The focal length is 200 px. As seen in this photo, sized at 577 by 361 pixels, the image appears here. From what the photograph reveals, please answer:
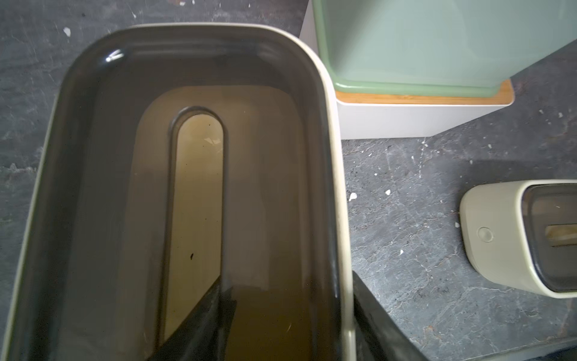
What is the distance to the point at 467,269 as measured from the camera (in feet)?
0.892

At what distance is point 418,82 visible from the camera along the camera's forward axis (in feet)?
0.595

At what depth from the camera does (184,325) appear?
0.064 m

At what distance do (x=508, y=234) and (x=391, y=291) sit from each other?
140mm

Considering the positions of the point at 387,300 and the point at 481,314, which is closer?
the point at 387,300

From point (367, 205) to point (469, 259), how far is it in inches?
6.10

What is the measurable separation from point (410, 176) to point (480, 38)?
17.5cm

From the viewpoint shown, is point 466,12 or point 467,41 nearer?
point 466,12

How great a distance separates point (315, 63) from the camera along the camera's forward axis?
0.086 metres

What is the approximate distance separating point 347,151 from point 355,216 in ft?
0.263

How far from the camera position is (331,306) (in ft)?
0.229

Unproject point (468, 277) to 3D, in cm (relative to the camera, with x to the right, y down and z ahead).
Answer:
(24.1, 13.1, 27.0)

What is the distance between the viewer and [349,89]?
0.170 metres

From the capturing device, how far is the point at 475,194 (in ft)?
0.875

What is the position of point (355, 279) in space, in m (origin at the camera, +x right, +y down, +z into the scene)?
(0.028, 0.042, 0.085)

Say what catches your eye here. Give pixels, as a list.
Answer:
- dark-brown lid [108,187]

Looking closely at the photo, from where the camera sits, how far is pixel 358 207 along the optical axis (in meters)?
0.258
